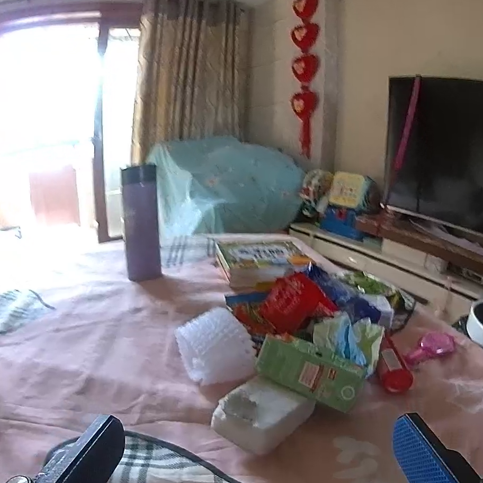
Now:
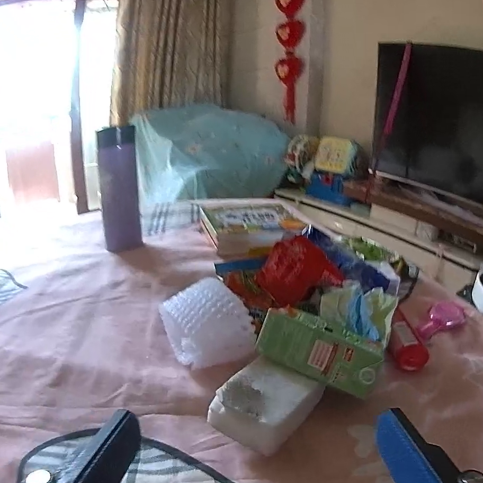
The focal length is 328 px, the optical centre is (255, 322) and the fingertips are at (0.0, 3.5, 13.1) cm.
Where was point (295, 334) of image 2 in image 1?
[287, 357]
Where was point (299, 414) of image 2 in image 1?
[289, 423]
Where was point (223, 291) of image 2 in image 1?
[230, 319]
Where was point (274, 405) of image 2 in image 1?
[266, 413]
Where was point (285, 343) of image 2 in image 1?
[279, 364]
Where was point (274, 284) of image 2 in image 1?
[275, 314]
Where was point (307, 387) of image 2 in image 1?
[297, 401]
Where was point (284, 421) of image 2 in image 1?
[274, 426]
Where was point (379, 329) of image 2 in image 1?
[366, 355]
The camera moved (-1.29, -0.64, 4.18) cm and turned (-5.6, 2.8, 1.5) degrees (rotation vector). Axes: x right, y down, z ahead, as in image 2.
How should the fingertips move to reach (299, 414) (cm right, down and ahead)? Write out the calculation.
In image 1: (289, 423)
Lens distortion: small
With the camera's turn undone = (289, 423) rotated by (5.6, -2.8, -1.5) degrees = (274, 388)
Parallax in y = 388 − 414 = -26 px
Pixels from centre = 388 − 322 = 66 px
Depth = (focal length × move down − pixels from centre × move ahead) / parallax = (328 × (-0.64) − 66 × 4.18) / (-26) = (-209.92 − 275.88) / (-26) = -485.8 / (-26) = 18.7 cm
Right of the camera ≈ 2.6 cm
Down from the camera ≈ 5.4 cm
Offset = (right, down, depth) − fingertips = (2.6, 5.4, 18.7) − (0.0, 3.5, 13.1) = (2.6, 1.9, 5.6) cm
Is that point where the fingertips would close? no
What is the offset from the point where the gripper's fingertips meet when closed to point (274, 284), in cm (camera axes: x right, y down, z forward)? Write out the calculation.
In image 1: (275, 314)
Lens distortion: small
With the camera's turn undone = (275, 314) rotated by (5.6, -2.8, -1.5) degrees = (258, 281)
Parallax in x = 258 − 274 = -16 px
Pixels from centre = 258 − 255 = 3 px
Depth = (focal length × move right − pixels from centre × move ahead) / parallax = (328 × (-1.29) − 3 × 4.18) / (-16) = (-423.12 − 12.54) / (-16) = -435.66 / (-16) = 27.2 cm
Right of the camera = (x − centre x) × depth / focal length = (274 − 255) × 27.2 / 328 = 1.6 cm
Down from the camera = (y − centre y) × depth / focal length = (284 − 322) × 27.2 / 328 = -3.2 cm
Offset = (right, down, depth) − fingertips = (1.6, -3.2, 27.2) − (0.0, 3.5, 13.1) = (1.6, -6.7, 14.1) cm
Is that point where the fingertips would close? no
